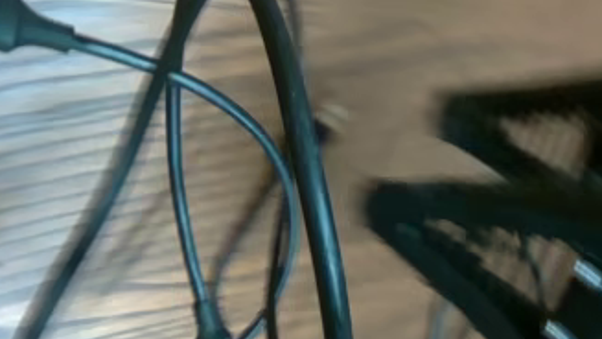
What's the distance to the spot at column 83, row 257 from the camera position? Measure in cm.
25.9 centimetres.
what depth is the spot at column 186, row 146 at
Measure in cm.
Approximately 27.6 centimetres.
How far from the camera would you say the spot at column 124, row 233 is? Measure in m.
The depth is 0.267 metres.
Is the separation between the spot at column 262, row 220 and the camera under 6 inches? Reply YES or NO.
NO
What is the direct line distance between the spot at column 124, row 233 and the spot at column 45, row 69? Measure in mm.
Close to 75 millimetres.
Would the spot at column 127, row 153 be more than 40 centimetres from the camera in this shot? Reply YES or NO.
NO
